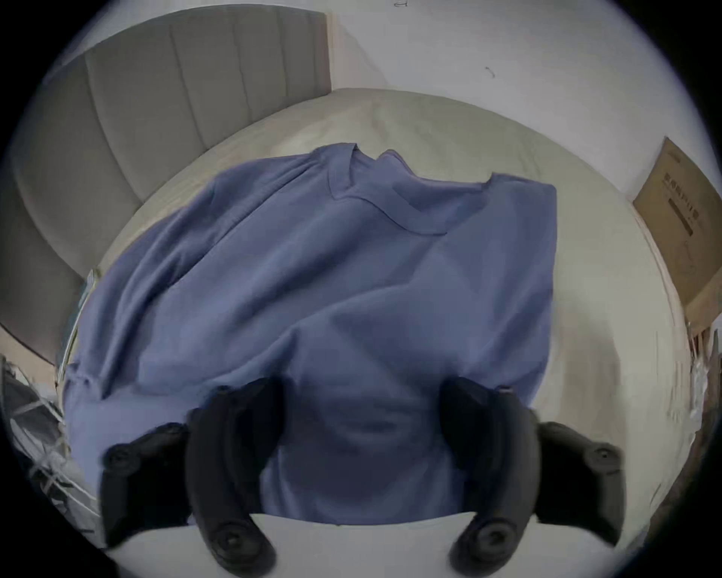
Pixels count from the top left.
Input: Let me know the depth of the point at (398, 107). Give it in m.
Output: 0.346 m
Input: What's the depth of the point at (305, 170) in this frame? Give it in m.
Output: 0.212 m
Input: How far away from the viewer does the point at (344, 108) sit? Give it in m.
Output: 0.336 m
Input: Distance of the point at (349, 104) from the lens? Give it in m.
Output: 0.370 m
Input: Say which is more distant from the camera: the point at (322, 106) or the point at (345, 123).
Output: the point at (322, 106)
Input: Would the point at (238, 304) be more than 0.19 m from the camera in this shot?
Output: no
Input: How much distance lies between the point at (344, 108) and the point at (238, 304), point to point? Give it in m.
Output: 0.432 m
